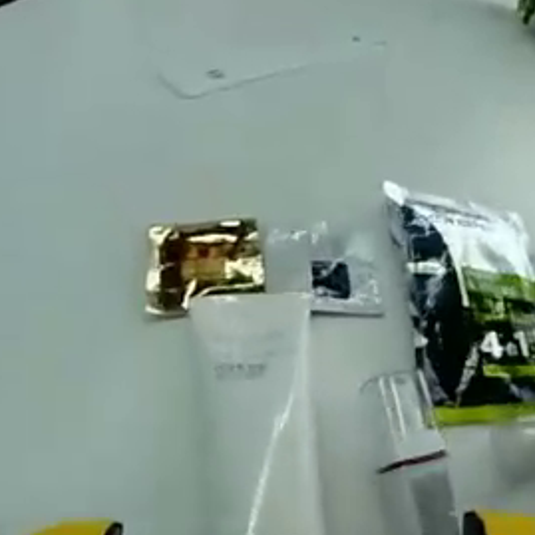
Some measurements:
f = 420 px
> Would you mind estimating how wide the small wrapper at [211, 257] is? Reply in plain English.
About 2.5 inches across.
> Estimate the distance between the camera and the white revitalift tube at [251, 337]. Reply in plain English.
Estimated at 8.0 inches.
